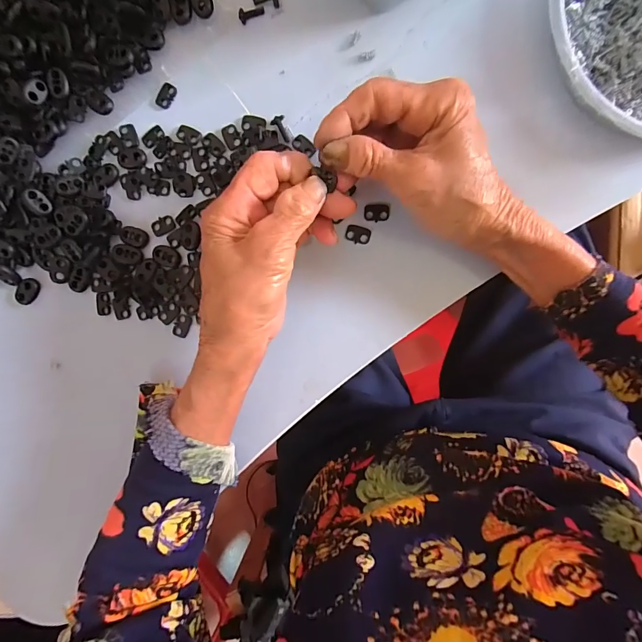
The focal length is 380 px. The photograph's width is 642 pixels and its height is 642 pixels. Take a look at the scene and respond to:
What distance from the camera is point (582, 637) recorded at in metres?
0.181

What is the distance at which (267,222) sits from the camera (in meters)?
0.211

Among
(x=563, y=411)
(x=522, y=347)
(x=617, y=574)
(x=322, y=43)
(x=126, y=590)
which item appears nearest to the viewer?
(x=617, y=574)

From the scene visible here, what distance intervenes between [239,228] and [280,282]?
0.133 feet

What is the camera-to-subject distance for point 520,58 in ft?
0.859

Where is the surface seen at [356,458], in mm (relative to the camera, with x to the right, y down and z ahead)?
(37, 143, 396)

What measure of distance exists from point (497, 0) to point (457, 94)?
122 millimetres

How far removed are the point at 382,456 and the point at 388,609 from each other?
0.475ft

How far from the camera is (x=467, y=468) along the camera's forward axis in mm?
326

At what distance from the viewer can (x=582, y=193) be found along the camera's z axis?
10.60 inches

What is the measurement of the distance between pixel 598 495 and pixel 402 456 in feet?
0.501

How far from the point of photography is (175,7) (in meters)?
0.275

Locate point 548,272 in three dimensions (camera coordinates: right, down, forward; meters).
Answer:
(0.142, -0.030, 0.238)

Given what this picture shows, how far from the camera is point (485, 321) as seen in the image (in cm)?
46.8

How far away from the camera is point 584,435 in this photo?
38.7 cm

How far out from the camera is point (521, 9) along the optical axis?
257mm

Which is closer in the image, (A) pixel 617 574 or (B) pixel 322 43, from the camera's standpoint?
(A) pixel 617 574

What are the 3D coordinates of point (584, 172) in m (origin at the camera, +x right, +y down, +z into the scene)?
(0.183, -0.103, 0.265)

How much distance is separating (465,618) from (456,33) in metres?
0.370

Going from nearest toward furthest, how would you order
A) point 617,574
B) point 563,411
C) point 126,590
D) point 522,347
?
point 617,574
point 126,590
point 563,411
point 522,347

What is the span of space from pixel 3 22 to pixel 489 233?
0.354m

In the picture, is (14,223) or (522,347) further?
(522,347)

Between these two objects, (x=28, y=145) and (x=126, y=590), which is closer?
(x=126, y=590)
